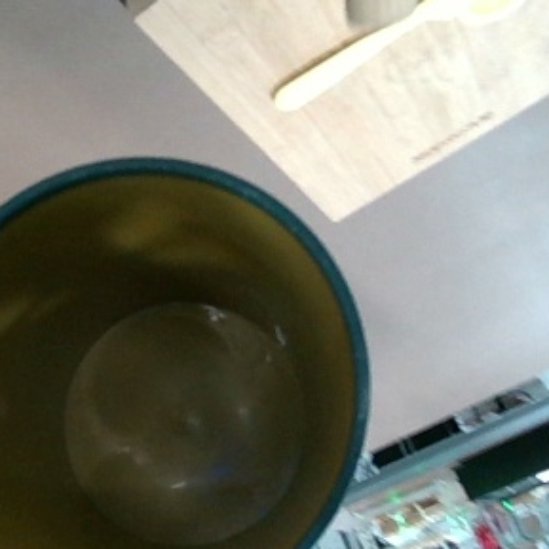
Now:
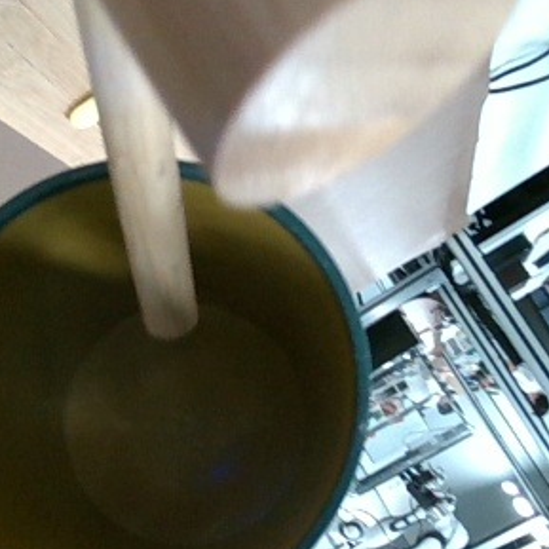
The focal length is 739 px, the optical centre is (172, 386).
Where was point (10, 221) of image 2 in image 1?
moved
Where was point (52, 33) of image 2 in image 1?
out of view
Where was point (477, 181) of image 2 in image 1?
out of view
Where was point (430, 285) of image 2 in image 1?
out of view
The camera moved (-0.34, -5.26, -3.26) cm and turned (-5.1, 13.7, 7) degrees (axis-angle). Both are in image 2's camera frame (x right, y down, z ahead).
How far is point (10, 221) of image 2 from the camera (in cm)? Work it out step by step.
Same point in image 1: it moved, so can't triangulate
Depth ≈ 12.9 cm
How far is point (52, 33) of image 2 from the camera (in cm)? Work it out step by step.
Same point in image 1: out of view, so can't triangulate
Depth ≈ 43.2 cm
